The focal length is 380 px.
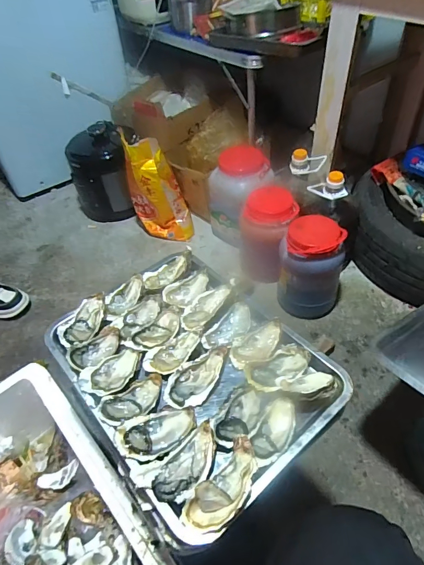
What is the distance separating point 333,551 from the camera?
0.328 m

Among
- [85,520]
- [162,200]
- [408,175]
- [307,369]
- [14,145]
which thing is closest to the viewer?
[307,369]

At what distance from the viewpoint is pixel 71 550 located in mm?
638

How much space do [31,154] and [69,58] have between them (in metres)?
0.400

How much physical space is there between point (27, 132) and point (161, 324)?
1298 millimetres

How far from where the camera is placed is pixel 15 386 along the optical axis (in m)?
0.803

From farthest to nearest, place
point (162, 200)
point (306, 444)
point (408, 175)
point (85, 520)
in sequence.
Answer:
point (162, 200) > point (408, 175) > point (85, 520) > point (306, 444)

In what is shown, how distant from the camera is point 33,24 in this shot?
1.318 m

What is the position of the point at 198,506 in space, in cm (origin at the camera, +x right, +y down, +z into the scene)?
(-1.5, 24.7, 42.2)

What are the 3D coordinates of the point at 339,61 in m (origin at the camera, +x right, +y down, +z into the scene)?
(0.335, -0.578, 1.004)

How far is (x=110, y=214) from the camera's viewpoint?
1.510 m

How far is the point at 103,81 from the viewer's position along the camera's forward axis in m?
1.551

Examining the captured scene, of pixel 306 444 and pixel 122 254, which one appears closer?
pixel 306 444

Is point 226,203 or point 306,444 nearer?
point 306,444

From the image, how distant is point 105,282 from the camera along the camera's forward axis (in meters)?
1.361

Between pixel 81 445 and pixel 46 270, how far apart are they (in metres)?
0.846

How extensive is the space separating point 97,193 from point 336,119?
2.850 feet

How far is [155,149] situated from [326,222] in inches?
23.56

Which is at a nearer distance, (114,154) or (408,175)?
(408,175)

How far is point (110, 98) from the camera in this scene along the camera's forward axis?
5.220 feet

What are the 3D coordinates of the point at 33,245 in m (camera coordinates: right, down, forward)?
(-0.686, -0.142, 1.473)

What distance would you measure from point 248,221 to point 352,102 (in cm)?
80.6

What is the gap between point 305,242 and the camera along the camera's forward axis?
3.269ft
